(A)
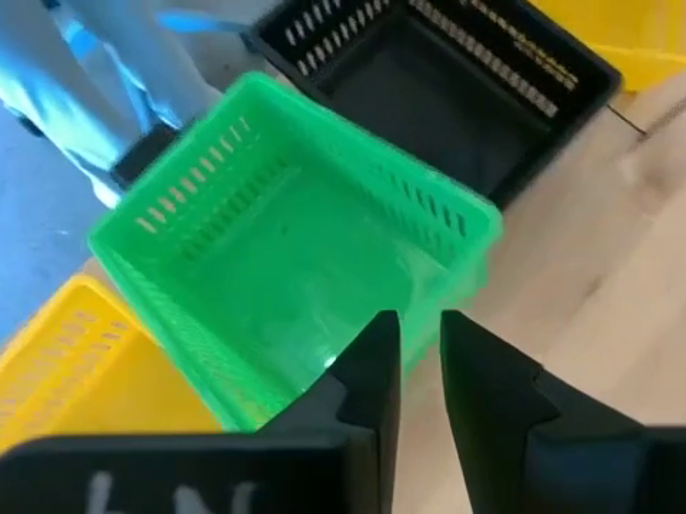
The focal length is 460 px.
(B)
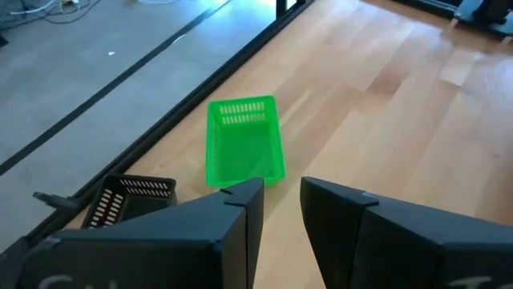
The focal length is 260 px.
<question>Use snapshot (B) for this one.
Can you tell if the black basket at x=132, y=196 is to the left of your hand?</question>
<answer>yes</answer>
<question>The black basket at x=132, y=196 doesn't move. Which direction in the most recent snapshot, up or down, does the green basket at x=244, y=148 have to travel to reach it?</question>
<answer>down</answer>
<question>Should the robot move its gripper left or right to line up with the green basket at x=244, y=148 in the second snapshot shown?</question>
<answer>left</answer>
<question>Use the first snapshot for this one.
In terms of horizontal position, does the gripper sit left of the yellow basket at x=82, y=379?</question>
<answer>no</answer>
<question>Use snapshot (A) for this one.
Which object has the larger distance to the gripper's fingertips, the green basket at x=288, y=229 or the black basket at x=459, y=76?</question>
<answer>the black basket</answer>
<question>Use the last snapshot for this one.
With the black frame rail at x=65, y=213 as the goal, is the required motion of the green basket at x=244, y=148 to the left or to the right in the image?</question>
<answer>left</answer>
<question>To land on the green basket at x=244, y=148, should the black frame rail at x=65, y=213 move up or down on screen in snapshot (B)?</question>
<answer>up</answer>
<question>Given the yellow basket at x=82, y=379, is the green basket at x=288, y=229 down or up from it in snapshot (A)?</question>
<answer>up</answer>
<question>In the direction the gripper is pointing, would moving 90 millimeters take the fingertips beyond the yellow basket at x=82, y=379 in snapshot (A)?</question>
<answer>no</answer>
